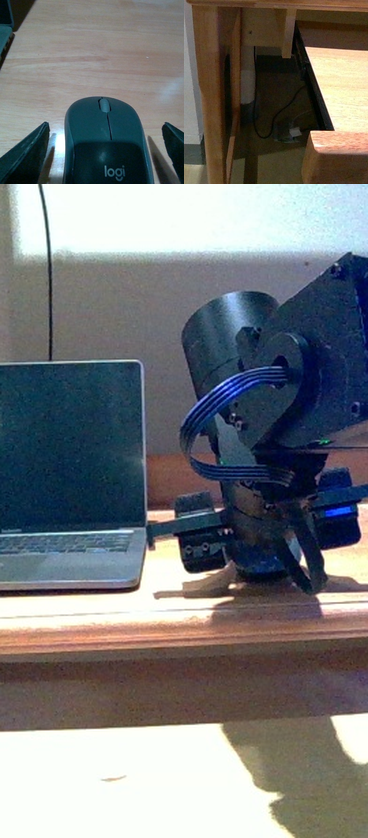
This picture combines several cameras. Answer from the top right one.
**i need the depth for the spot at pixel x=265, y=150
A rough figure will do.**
About 102 cm.

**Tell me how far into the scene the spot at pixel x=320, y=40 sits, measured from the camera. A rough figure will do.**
It's about 38 cm away.

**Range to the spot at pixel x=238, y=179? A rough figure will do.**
It's about 90 cm away.

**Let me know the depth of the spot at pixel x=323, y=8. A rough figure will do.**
The camera is 33 cm from the spot at pixel x=323, y=8.

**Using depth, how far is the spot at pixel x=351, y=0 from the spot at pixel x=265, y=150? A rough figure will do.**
It comes to 79 cm.

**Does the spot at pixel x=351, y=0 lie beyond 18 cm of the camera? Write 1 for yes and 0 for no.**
1

